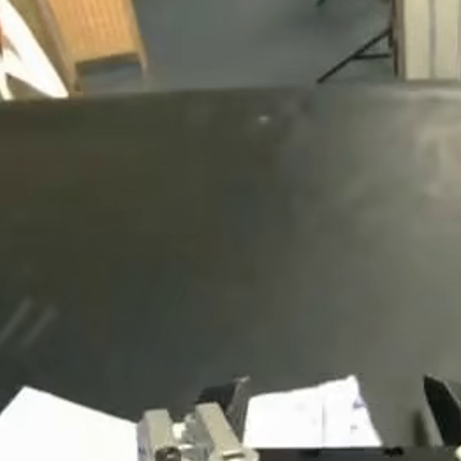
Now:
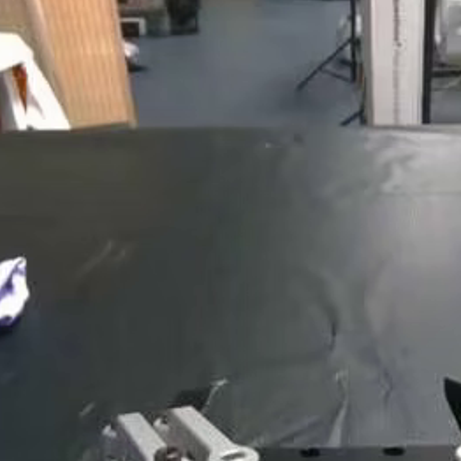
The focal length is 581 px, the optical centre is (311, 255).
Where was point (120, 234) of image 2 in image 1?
[44, 285]
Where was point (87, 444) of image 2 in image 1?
out of view
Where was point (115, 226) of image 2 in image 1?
[39, 268]
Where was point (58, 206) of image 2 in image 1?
out of view
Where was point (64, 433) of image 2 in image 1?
out of view
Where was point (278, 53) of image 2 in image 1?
out of view
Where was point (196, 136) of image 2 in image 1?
[168, 106]
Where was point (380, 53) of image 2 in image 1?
out of view
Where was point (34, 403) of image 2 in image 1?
out of view
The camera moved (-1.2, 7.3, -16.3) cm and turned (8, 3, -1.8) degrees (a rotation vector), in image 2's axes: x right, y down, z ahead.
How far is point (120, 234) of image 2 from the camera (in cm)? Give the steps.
Match in image 1: (44, 285)
Lens distortion: small
Corrected for the turn = (44, 285) rotated by (-8, -3, 1.8) degrees = (-1, 360)
Disparity in y = 360 - 234 = 126 px
Pixels from centre = 360 - 255 = 105 px
Depth = (focal length * move down - pixels from centre * move ahead) / disparity = (581 * 7.3 - 105 * (-16.3)) / 126 = (4241.3 - (-1711.5)) / 126 = 5952.8 / 126 = 47.2 cm
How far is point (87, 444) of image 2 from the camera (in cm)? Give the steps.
Match in image 1: out of view, so can't triangulate
Depth: about 29.6 cm
